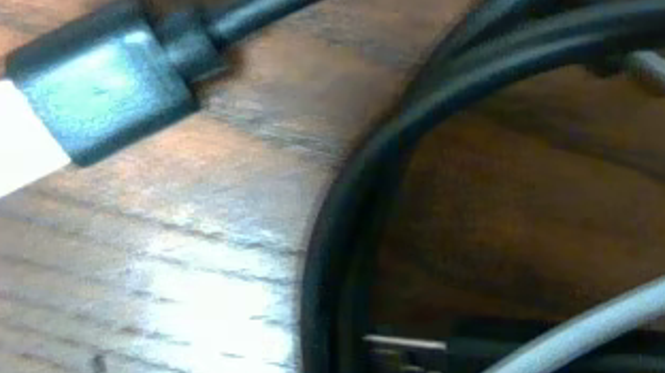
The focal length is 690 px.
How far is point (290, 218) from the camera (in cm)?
9.2
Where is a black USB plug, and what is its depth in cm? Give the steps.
Position in the image: (92, 90)
Edges: (39, 38), (99, 158)
Size in the image = √((99 − 39)² + (158 − 38)²) = 134 px
True size ≈ 1.6 cm
Distance from the camera = focal length × true size ÷ size in the image = 690 × 1.6 ÷ 134 = 8.2 cm
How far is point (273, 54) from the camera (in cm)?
8.8
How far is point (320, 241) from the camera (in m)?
0.089
